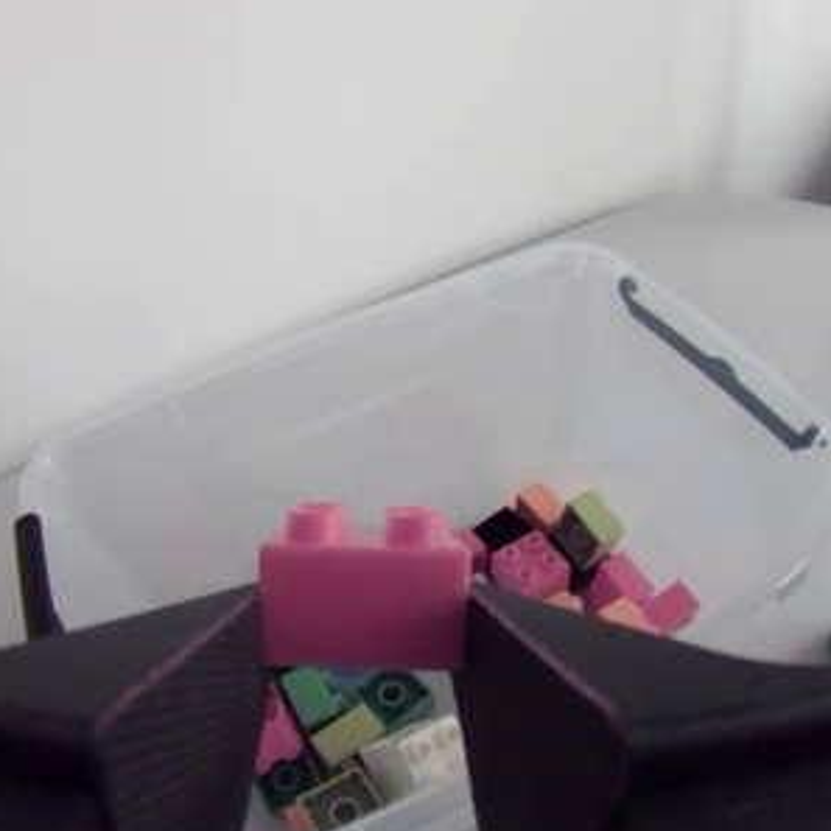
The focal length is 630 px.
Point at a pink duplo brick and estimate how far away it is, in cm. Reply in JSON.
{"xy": [365, 577], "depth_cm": 9.5}
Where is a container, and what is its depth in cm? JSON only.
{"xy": [740, 393], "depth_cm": 23.2}
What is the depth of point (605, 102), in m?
0.581
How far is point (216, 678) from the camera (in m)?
0.071
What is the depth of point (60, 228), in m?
0.405
